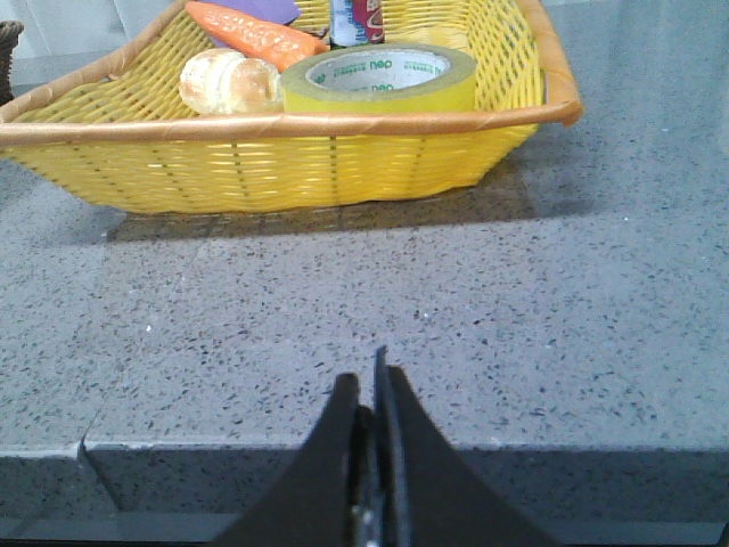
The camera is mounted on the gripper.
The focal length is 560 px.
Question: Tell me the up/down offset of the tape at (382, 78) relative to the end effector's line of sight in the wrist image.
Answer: Target offset 5.4 cm up.

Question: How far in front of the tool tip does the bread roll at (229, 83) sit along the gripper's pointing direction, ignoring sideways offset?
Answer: That'd be 30.0 cm.

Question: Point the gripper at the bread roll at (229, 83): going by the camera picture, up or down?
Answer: Up, in the image.

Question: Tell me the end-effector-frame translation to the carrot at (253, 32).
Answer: The hand-frame displacement from the fingertips to the carrot at (253, 32) is 8.9 cm to the left, 8.3 cm up and 37.2 cm forward.

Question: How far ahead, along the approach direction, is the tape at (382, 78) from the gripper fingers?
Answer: I'd say 28.4 cm.

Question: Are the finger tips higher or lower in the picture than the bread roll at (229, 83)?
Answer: In the picture, the finger tips appear lower than the bread roll at (229, 83).

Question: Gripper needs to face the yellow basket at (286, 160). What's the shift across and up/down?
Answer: Move 4.1 cm to the left and 2.0 cm up.

